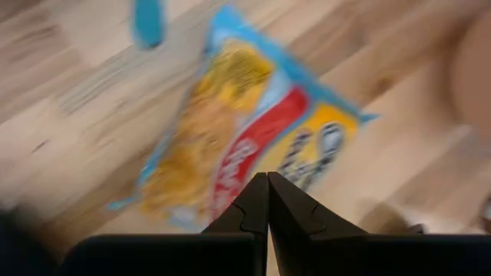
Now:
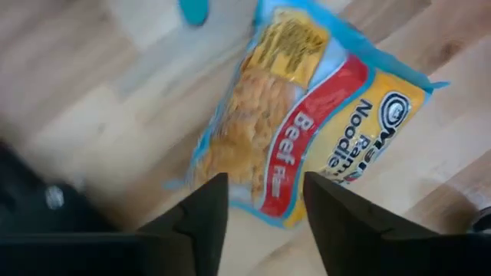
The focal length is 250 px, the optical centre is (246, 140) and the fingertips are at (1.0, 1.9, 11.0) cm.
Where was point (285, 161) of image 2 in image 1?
[228, 183]
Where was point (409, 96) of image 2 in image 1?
[346, 126]
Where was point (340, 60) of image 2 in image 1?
[283, 91]
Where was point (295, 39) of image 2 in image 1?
[242, 69]
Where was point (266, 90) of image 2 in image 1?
[213, 116]
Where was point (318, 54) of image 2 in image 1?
[264, 84]
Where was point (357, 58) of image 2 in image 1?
[300, 90]
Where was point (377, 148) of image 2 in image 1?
[317, 172]
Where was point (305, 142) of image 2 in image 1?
[248, 166]
